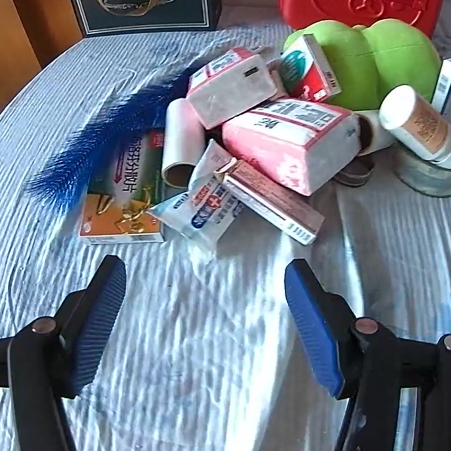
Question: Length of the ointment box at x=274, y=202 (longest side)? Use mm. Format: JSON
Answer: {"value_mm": 106}

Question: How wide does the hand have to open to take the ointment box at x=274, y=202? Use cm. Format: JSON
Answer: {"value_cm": 3.4}

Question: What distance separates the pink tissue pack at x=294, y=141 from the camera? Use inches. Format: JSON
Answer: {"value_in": 10.1}

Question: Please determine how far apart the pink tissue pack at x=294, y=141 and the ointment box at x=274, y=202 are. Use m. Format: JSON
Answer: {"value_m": 0.060}

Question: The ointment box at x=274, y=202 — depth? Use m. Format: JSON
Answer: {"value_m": 0.284}

